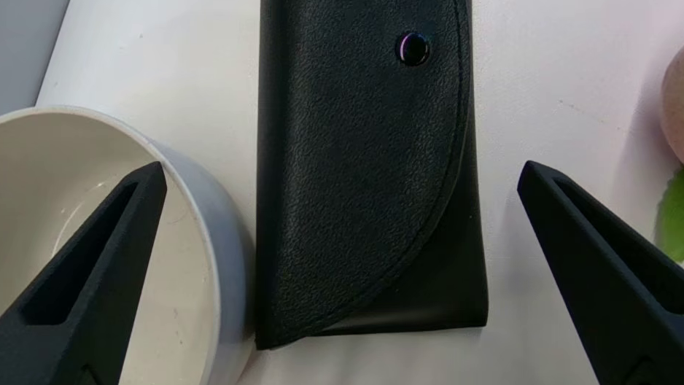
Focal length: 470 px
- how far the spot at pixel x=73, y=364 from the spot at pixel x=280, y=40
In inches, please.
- 4.2 in
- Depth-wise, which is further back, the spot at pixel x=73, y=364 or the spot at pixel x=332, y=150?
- the spot at pixel x=332, y=150
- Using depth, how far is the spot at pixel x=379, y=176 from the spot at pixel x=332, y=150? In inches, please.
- 0.6 in
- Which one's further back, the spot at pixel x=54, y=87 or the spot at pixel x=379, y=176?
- the spot at pixel x=54, y=87
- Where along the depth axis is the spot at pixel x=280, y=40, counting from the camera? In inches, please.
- 5.6 in
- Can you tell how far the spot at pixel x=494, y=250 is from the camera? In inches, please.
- 6.3 in
